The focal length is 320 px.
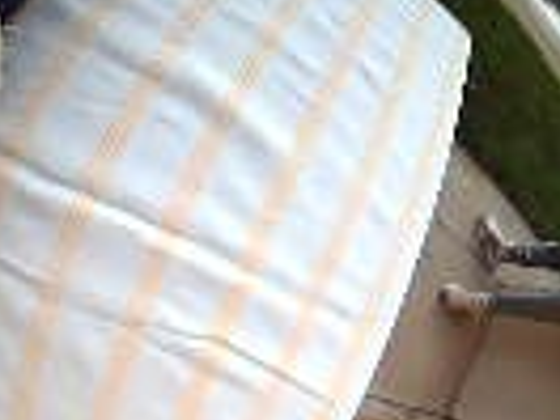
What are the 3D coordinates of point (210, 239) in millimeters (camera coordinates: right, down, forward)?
(-51, 21, 229)

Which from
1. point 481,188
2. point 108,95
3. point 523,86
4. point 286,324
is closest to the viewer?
point 108,95

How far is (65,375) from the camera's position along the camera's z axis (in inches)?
6.98

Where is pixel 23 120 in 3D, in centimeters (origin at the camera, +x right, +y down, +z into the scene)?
(-17.8, -7.3, 18.5)

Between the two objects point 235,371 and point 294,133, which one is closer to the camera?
point 235,371

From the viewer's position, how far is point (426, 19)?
0.348 metres

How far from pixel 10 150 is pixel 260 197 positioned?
0.617 feet

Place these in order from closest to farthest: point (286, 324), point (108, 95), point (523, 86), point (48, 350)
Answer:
point (48, 350) < point (108, 95) < point (286, 324) < point (523, 86)

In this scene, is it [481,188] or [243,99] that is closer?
[243,99]

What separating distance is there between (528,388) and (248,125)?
5.322 feet

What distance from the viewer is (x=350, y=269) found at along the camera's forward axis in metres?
0.273

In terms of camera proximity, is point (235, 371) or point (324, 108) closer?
point (235, 371)

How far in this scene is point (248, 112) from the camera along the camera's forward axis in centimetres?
25.0

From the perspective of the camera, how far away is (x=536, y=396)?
0.997 m

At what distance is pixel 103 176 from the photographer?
0.671ft

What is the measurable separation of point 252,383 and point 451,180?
143.8cm

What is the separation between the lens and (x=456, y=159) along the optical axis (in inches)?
55.36

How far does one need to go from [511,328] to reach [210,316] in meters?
1.680

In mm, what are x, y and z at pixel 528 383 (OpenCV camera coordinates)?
(1146, 706, 1066)

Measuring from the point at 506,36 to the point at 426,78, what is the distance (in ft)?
6.991

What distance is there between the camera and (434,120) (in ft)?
1.089

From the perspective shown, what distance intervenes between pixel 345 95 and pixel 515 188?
1768 millimetres

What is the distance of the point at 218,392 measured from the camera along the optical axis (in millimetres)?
219
